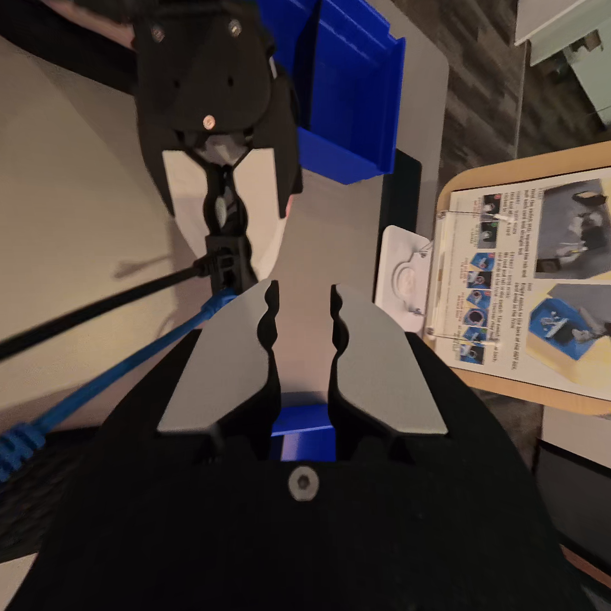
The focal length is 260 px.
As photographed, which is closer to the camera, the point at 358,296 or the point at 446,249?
the point at 358,296

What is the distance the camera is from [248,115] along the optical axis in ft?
0.46

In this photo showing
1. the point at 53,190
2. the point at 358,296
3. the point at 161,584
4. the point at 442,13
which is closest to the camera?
the point at 161,584

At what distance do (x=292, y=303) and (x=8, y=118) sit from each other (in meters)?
0.38

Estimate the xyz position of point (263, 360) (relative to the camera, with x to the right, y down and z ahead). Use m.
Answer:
(-0.013, 0.017, 0.079)

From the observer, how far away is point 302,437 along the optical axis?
1.534 feet

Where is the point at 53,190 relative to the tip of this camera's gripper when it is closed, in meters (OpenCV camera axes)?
(-0.278, -0.116, 0.141)

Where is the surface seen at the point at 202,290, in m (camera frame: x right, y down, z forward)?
(-0.148, -0.022, 0.368)

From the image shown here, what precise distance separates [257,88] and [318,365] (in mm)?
416

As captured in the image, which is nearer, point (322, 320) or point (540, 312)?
point (540, 312)

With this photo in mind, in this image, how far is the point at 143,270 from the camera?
33.0 centimetres

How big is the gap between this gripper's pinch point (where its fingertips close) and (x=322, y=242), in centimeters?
34.2

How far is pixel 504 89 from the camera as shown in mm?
2209

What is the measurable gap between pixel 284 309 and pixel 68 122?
34.5 cm

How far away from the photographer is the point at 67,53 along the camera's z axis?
27.1cm

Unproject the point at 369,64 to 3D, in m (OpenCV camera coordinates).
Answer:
(0.109, -0.413, 0.440)

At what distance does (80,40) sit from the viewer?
0.27 meters

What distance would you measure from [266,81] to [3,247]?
0.33 meters

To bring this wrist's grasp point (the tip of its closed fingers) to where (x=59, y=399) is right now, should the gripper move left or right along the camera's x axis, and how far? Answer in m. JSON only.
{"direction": "left", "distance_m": 0.284}

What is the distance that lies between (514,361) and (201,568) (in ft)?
1.49

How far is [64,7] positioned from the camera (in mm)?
232

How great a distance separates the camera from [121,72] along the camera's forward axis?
0.961 feet

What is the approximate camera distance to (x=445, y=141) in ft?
5.96

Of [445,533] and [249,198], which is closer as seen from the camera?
[445,533]

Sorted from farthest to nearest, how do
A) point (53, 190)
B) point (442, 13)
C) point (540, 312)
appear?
point (442, 13)
point (540, 312)
point (53, 190)

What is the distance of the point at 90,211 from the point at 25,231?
2.49 inches

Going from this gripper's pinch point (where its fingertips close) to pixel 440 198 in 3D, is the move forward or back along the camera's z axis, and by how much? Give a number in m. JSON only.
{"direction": "forward", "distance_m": 0.291}
